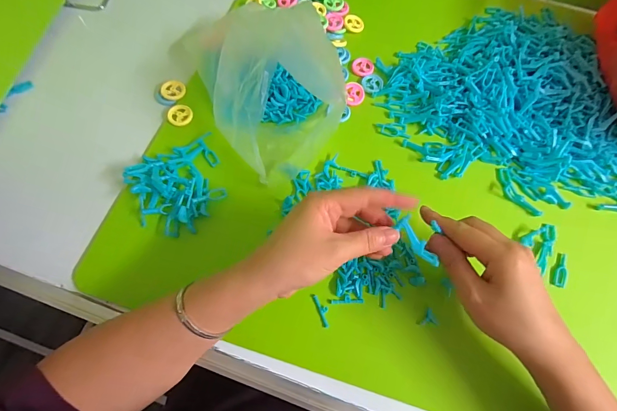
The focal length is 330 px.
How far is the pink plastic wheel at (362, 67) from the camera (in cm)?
44.7
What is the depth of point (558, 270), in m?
0.36
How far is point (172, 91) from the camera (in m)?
0.41
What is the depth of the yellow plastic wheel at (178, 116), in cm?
40.4
